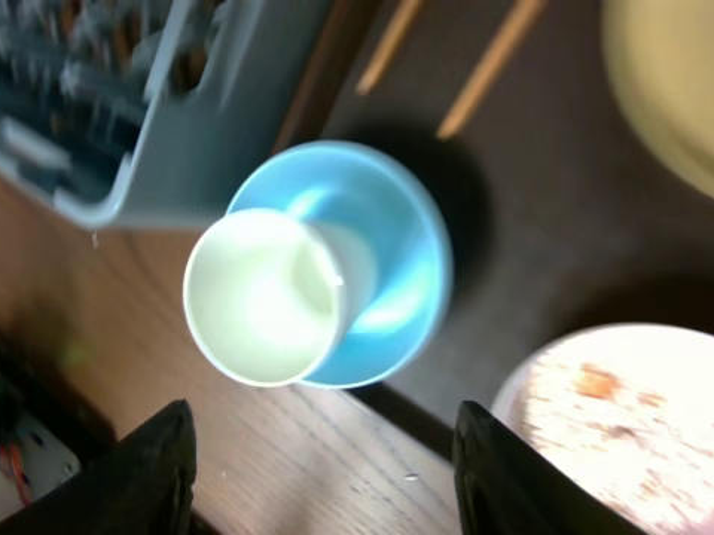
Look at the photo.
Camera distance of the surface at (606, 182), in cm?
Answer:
23.6 cm
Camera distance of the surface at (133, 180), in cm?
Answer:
20.6 cm
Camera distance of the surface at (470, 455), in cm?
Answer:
8.2 cm
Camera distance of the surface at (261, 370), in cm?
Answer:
20.7 cm
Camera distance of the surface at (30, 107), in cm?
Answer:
31.4 cm
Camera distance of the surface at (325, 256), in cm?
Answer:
18.6 cm
